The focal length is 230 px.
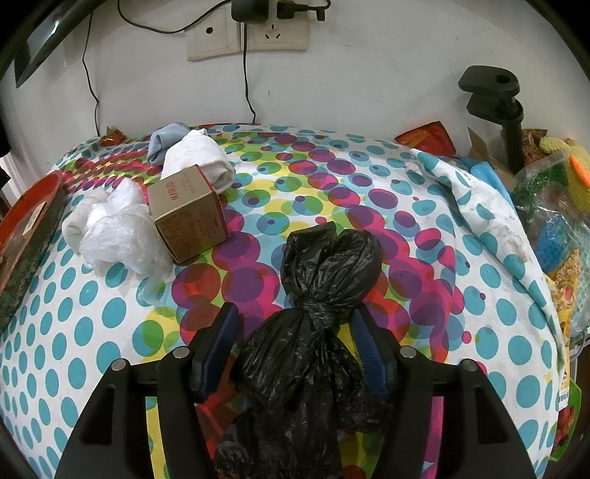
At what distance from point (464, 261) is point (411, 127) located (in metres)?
0.208

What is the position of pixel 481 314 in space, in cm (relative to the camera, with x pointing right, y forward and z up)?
(13.6, 11.9, -4.6)

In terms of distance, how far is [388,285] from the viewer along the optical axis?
0.137m

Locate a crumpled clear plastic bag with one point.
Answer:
(118,228)

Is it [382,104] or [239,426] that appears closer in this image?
[239,426]

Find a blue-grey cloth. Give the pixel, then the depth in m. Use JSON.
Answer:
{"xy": [166, 142], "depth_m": 0.199}

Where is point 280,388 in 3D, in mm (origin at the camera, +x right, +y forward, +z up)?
(-6, 81, -57)

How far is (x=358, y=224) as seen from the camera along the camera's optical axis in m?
0.170

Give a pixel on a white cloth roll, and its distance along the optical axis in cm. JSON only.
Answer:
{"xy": [201, 158], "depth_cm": 15.5}

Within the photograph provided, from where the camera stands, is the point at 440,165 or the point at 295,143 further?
the point at 295,143

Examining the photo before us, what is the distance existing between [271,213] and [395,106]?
22.9 centimetres

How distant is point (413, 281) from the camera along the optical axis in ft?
0.450

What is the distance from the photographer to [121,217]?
0.108 m

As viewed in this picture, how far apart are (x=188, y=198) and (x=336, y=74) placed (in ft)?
0.796

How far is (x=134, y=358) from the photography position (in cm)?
10.2

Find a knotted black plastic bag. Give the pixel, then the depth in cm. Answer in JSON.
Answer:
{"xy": [325, 265], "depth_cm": 11.0}

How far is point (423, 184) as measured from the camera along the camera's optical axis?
20.7cm

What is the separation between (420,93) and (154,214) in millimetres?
321

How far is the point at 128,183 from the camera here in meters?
0.147

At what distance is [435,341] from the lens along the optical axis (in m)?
0.098

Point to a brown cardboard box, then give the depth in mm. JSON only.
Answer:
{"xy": [188, 214], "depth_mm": 124}

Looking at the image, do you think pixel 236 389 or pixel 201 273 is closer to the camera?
pixel 236 389
